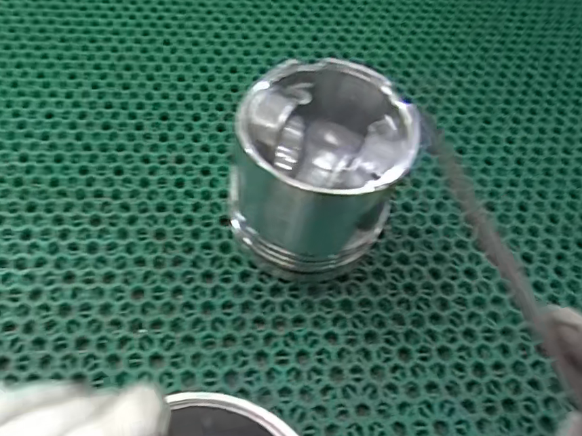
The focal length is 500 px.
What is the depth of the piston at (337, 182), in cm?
29.4
